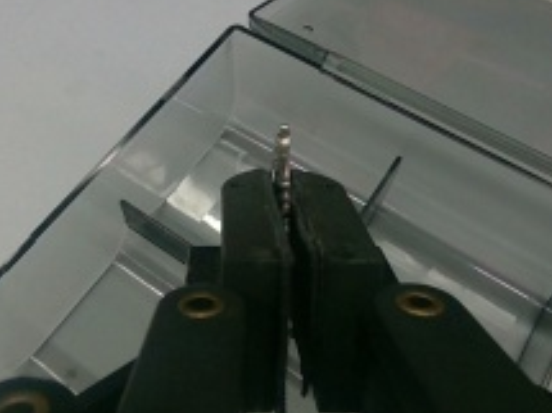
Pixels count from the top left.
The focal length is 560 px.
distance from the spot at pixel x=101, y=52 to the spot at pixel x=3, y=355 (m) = 0.127
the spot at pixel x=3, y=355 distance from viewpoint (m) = 0.144
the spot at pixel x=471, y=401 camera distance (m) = 0.058
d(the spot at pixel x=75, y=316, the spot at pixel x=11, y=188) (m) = 0.055
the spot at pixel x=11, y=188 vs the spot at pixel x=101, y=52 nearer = spot at pixel x=11, y=188
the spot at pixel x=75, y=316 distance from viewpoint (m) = 0.166
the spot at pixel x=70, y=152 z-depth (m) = 0.196
